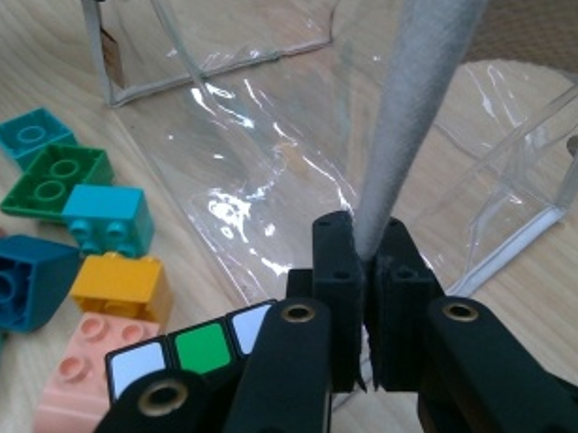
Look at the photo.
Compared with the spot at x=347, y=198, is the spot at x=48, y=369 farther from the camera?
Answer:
nope
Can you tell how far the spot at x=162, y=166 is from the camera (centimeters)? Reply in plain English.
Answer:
The camera is 26.2 cm from the spot at x=162, y=166.
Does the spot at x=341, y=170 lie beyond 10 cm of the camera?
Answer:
yep
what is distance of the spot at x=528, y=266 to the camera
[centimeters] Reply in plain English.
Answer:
Approximately 23.0 cm.
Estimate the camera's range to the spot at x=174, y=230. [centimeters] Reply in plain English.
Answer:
Looks like 23.1 cm.
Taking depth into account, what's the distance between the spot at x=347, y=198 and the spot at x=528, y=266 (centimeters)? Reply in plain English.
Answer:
~11.4 cm
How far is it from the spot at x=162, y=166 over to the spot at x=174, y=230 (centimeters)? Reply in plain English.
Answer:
About 5.2 cm.
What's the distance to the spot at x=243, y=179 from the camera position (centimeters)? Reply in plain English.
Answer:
Its depth is about 25.9 cm.
